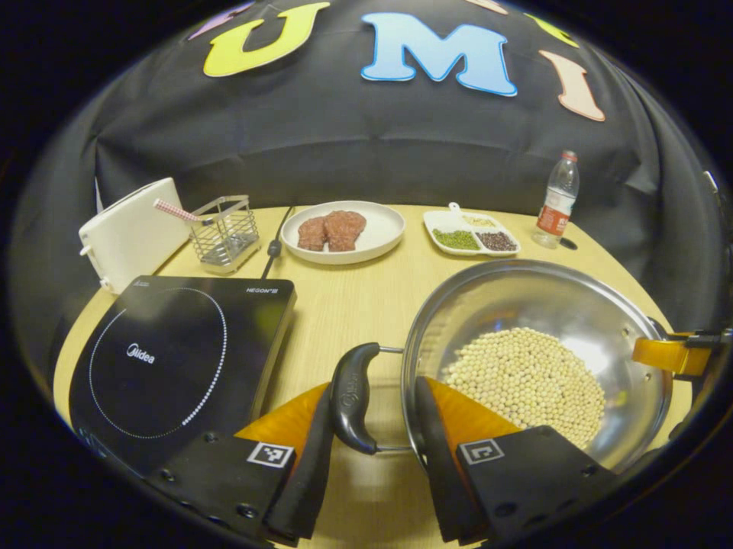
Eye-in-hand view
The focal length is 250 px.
Operator: Need depth of the induction cooktop near 178,362 from the camera. Report lengths in centimeters. A rough figure will do.
Robot: 16 cm
Operator: How much farther from the viewer is the spot at 375,180 than the spot at 221,287 in centimeters? A rough figure will do.
Robot: 29 cm
Operator: Tell me if the spot at 560,280 is beyond 13 cm from the camera. Yes or no?
Robot: Yes
Operator: In this image, is the spot at 292,247 over 20 cm away from the camera? Yes or no?
Robot: Yes
Operator: Estimate the camera's range to the spot at 426,226. Report lengths in centimeters. A rough figure will do.
Robot: 45 cm
